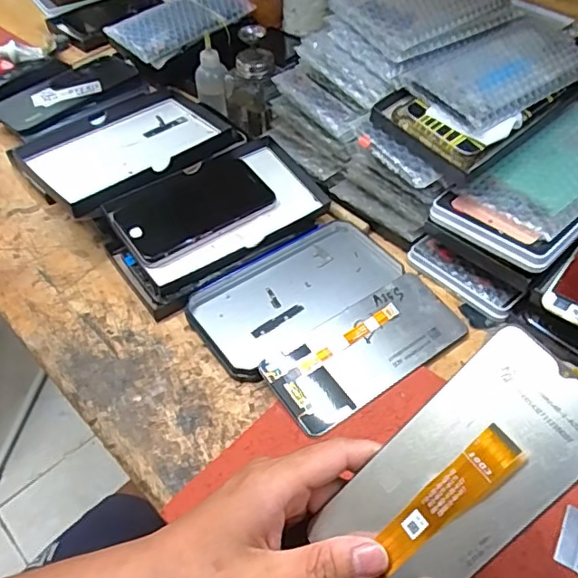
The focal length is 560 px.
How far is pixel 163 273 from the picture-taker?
0.468m

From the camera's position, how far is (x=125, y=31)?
676 millimetres

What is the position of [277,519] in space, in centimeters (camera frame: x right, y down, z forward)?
(-0.6, 11.6, 28.0)

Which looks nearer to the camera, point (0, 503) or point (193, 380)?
point (193, 380)

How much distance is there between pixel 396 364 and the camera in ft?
1.373

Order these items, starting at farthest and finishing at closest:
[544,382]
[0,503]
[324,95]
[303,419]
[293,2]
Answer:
[0,503], [293,2], [324,95], [303,419], [544,382]

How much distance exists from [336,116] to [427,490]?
0.325m

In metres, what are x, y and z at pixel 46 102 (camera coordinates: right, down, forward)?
(-0.269, -0.207, 0.623)

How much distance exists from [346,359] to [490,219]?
0.152 meters

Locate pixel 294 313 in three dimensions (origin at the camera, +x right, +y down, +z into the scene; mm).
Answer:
(5, 21, 463)

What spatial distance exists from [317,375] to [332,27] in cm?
29.3

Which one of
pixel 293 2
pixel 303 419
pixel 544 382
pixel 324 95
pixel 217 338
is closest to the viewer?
pixel 544 382

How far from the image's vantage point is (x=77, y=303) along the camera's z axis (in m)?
0.470

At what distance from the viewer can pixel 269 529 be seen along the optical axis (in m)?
0.280

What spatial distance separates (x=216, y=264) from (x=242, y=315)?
4.8cm

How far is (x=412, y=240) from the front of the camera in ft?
1.610

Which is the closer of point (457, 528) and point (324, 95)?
point (457, 528)

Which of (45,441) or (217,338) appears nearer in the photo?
(217,338)

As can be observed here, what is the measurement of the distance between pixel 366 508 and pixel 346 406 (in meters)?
0.108

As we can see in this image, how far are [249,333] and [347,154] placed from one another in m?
0.185

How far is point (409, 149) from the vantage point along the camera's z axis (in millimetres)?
440

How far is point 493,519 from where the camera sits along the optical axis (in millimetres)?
259

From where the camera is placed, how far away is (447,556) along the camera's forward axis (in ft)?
0.875
